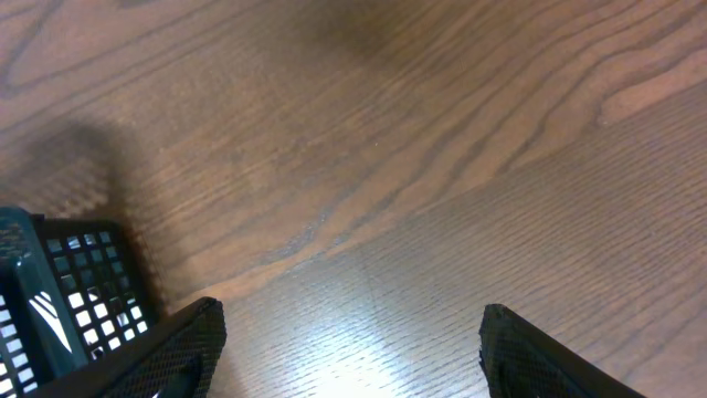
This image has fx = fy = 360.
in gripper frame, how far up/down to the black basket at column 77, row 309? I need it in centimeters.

Down: 8.0 cm.

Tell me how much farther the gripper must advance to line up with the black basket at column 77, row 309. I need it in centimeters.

~9.5 cm.

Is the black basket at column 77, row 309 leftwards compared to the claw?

Yep.

